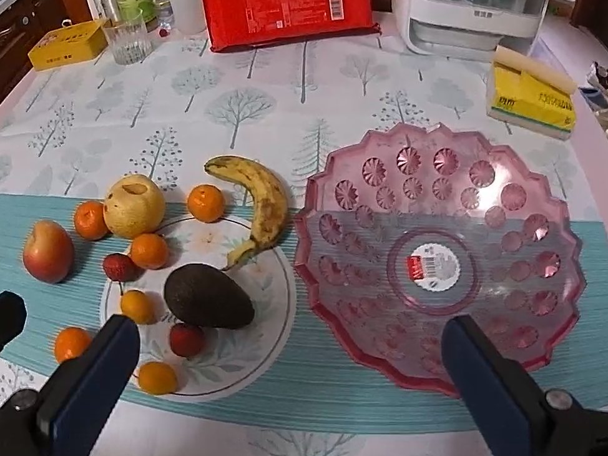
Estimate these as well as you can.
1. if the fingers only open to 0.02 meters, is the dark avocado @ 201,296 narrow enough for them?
no
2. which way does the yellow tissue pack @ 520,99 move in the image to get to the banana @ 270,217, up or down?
down
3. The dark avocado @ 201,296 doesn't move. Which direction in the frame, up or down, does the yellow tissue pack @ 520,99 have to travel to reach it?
down
